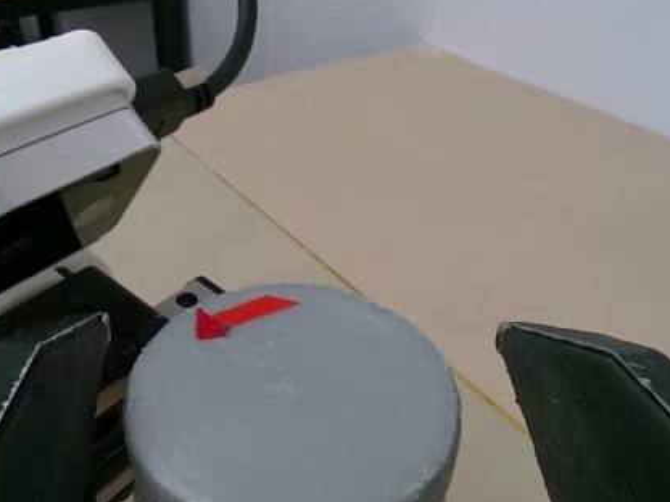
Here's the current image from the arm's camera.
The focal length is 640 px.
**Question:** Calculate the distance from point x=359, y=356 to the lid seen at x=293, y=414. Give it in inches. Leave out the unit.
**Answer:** 0.6

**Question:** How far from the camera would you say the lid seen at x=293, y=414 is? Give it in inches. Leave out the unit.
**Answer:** 3.3

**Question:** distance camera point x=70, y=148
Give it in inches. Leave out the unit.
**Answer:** 4.1

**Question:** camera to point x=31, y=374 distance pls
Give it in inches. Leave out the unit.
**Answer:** 2.7

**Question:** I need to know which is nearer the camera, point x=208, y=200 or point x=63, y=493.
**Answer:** point x=63, y=493

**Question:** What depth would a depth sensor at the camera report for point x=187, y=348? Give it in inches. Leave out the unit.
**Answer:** 3.7

